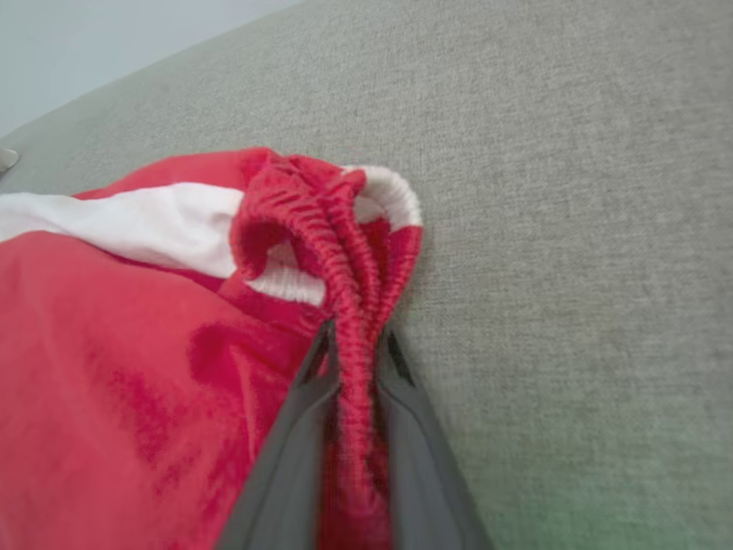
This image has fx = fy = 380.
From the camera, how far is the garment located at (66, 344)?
The camera is 4.1 inches from the garment located at (66, 344).

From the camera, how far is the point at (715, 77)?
The camera is 4.2 inches from the point at (715, 77).

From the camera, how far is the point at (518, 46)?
The camera is 5.6 inches from the point at (518, 46).

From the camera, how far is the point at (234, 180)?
The camera is 4.3 inches from the point at (234, 180).

